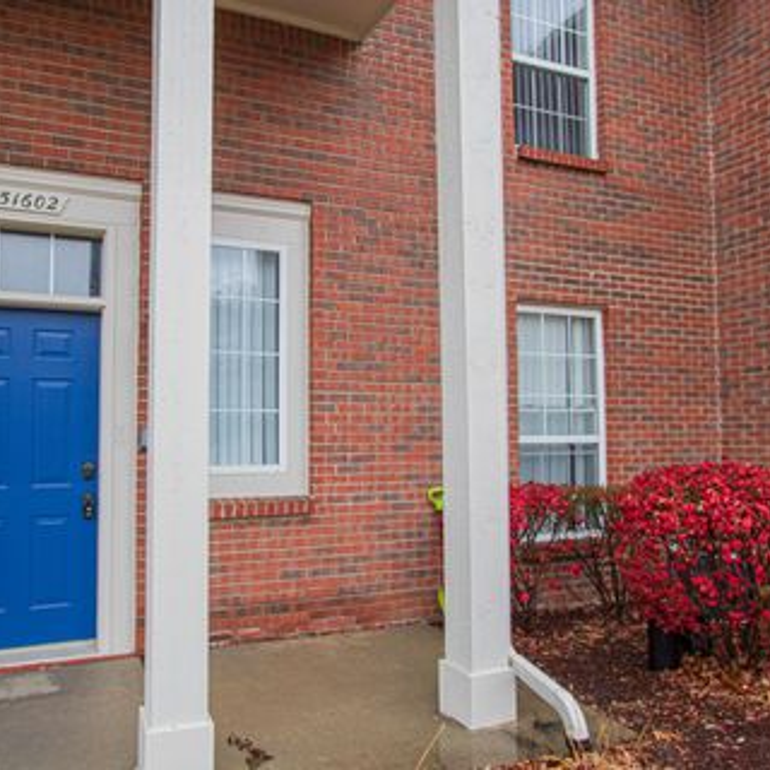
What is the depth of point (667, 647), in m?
4.258
